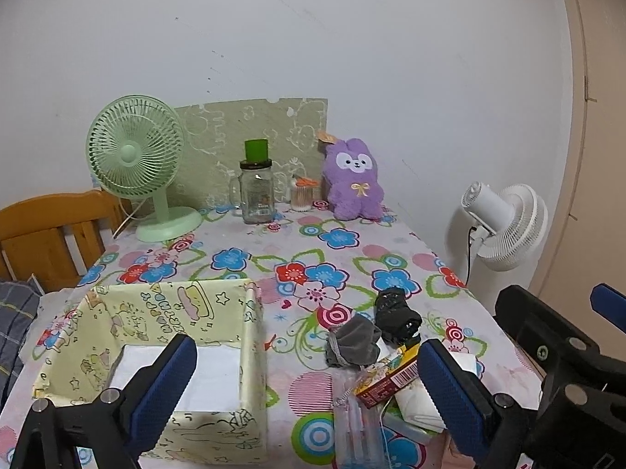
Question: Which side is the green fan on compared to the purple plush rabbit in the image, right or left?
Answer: Left

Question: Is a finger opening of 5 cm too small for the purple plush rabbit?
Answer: Yes

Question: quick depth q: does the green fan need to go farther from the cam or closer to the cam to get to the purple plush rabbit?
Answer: Farther

